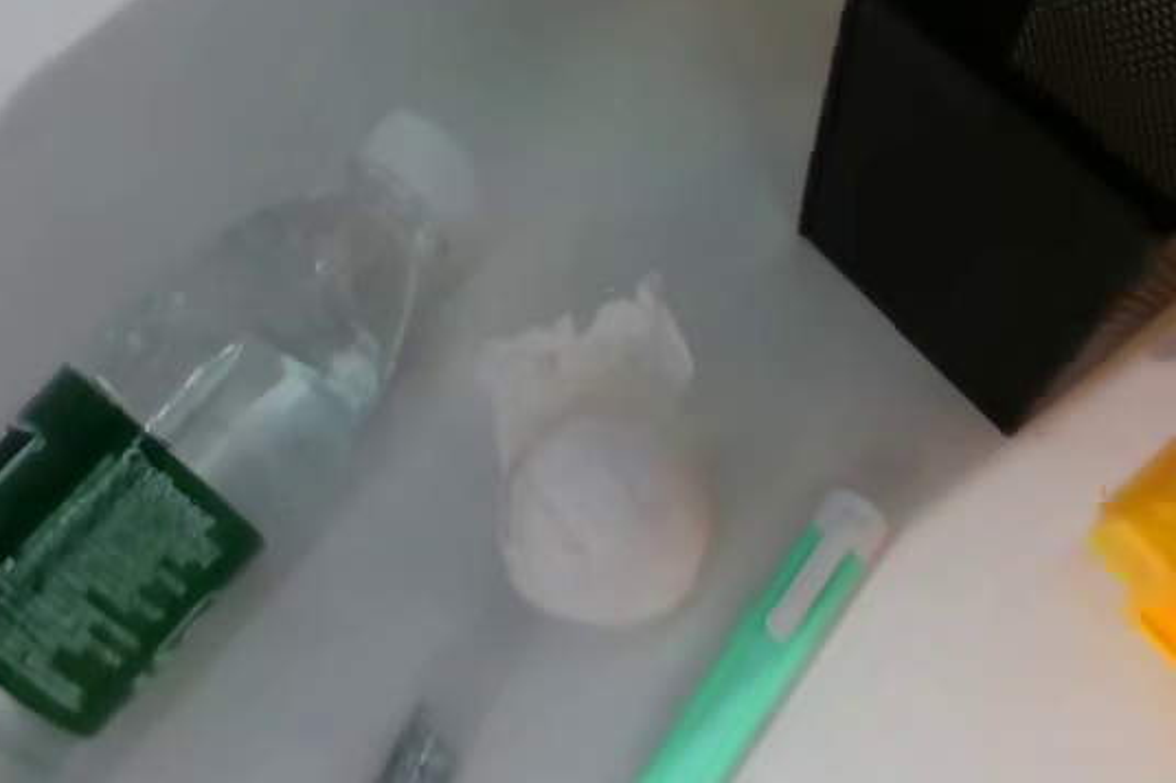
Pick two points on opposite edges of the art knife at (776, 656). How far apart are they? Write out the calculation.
True size ≈ 1.6 cm
Edge pixels: (736, 630), (799, 672)
Size in the image = sqrt((799 - 736)^2 + (672 - 630)^2) = 76 px
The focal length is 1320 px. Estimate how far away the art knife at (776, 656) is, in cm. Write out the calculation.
Distance = focal length * true size / size in the image = 1320 * 1.6 / 76 = 27.8 cm
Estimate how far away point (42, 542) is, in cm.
27.8
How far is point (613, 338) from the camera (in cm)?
33.0
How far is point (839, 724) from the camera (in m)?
0.288
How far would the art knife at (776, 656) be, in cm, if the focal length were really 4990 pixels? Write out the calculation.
Distance = focal length * true size / size in the image = 4990 * 1.6 / 76 = 105.1 cm
